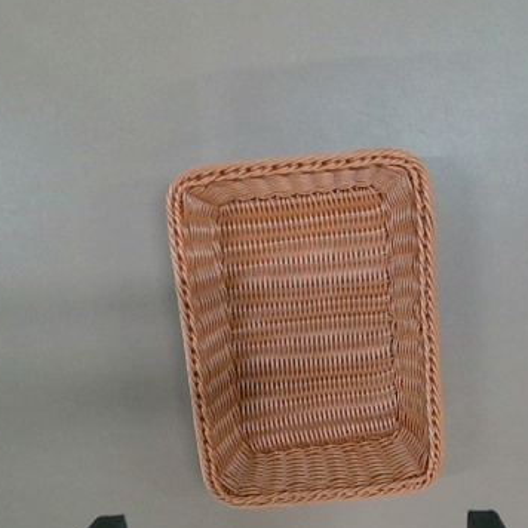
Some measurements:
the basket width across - 239 mm
